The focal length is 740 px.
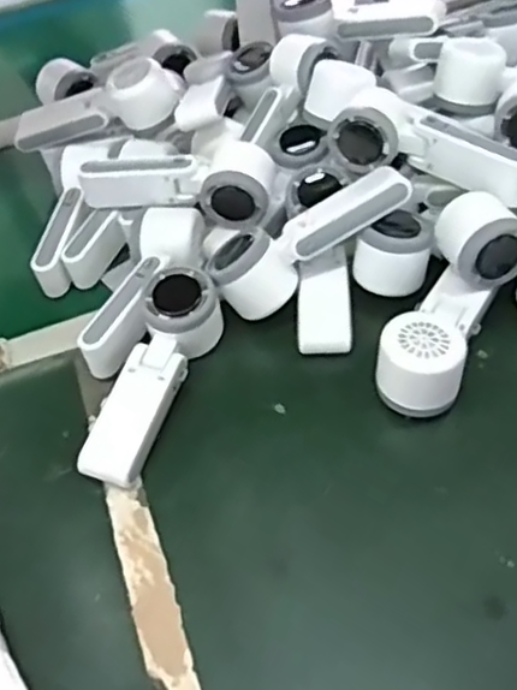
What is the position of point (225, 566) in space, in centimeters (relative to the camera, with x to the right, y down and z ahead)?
(-2.1, 14.0, 48.5)

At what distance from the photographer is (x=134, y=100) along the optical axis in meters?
0.682

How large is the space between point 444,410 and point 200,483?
17.8cm

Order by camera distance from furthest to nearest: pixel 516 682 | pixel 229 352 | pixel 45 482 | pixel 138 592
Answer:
1. pixel 229 352
2. pixel 45 482
3. pixel 138 592
4. pixel 516 682

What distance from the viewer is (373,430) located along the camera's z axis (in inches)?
21.00

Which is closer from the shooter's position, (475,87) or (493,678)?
(493,678)

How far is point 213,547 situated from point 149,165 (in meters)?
0.328

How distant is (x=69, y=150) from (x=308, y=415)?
1.166 ft

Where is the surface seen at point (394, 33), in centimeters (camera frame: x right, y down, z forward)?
(13.1, -30.1, 68.9)

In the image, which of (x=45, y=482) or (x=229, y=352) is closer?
(x=45, y=482)

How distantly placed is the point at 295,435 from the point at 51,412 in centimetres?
18.3

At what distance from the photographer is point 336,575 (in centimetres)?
47.6

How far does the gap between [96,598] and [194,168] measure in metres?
0.345

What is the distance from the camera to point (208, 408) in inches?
22.18

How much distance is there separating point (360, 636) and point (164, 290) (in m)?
0.274

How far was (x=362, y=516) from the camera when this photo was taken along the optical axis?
495mm

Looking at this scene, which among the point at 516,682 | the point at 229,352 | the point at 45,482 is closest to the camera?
the point at 516,682

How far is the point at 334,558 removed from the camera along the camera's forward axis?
1.578 feet

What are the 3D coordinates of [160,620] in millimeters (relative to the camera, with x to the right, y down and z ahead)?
(-60, 167, 468)

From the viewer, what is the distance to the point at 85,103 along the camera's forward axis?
2.320ft

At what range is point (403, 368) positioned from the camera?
1.660 feet

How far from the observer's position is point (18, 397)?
1.876 feet
